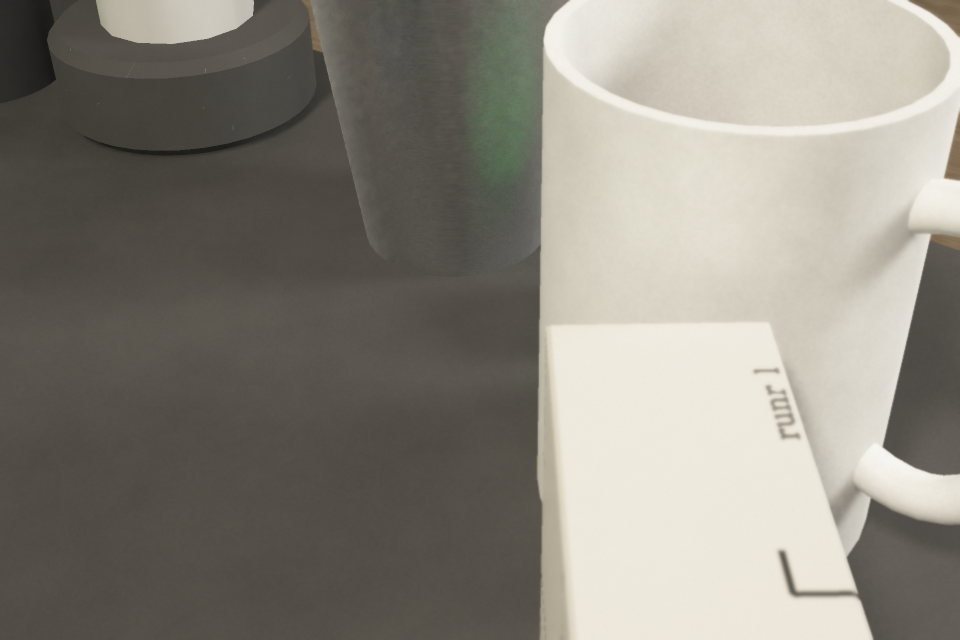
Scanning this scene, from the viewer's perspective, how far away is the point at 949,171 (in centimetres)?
227.6

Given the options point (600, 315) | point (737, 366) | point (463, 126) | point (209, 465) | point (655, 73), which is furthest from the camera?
point (463, 126)

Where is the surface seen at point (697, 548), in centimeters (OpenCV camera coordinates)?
(2.9, 3.1, 16.8)

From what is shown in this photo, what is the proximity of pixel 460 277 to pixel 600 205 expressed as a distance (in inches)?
5.86

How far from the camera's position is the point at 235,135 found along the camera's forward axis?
437 mm

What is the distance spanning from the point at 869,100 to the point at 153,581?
186mm

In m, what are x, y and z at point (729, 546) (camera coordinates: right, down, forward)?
(0.034, 0.031, 0.169)

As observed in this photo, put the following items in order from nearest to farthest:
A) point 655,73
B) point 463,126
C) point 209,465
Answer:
point 655,73, point 209,465, point 463,126

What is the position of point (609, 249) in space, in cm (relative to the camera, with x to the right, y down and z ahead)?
(2.4, -1.3, 23.0)

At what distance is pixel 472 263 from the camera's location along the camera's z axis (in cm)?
37.0

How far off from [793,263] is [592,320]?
4.2 centimetres

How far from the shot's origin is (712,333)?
8.20 inches

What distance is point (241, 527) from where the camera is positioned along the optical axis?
0.289 meters

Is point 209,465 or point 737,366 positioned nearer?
point 737,366

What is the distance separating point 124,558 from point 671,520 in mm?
155

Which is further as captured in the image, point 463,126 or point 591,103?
point 463,126

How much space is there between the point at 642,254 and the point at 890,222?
1.72 inches

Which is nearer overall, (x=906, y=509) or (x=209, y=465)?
(x=906, y=509)

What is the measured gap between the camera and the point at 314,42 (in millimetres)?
2802

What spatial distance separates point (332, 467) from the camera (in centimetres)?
30.5

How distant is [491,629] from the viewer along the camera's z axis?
26.3cm

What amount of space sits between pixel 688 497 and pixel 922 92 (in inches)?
4.46

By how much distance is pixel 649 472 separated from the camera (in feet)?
0.593
